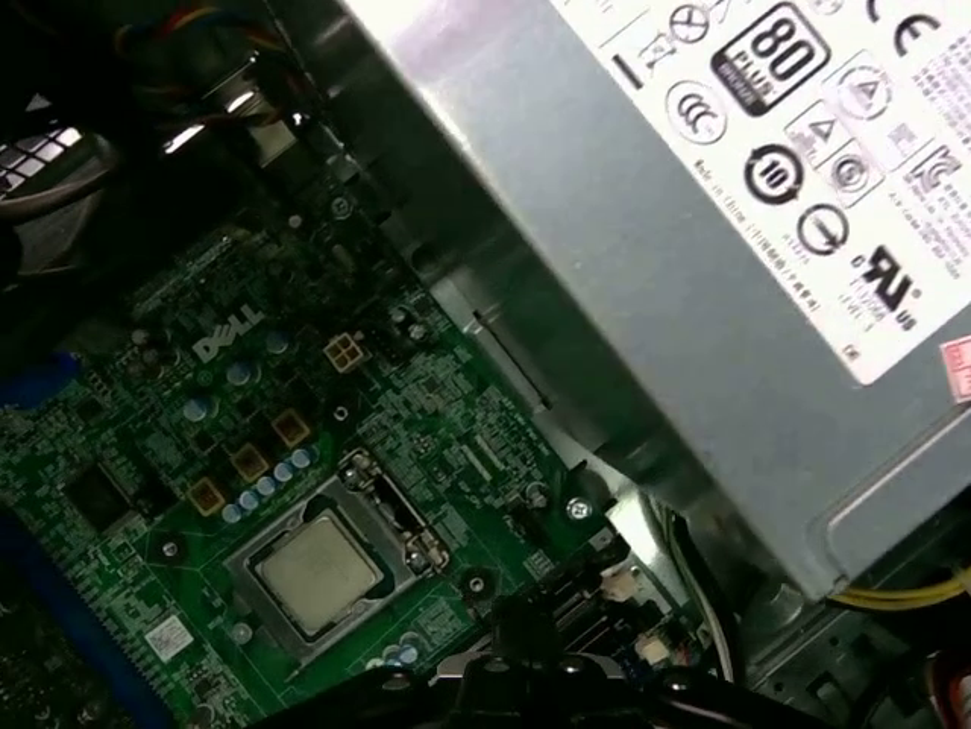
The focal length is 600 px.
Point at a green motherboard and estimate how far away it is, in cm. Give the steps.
Position in the image: (284, 479)
Opposite edges: (101, 619), (470, 342)
Size in pixels = √((470 − 101)² + (619 − 342)²) = 461 px
Real size ≈ 15.8 cm
Distance = focal length × real size / size in pixels = 600 × 15.8 / 461 = 20.6 cm
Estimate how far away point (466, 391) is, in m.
0.21
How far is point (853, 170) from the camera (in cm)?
6.6
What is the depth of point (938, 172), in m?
0.07
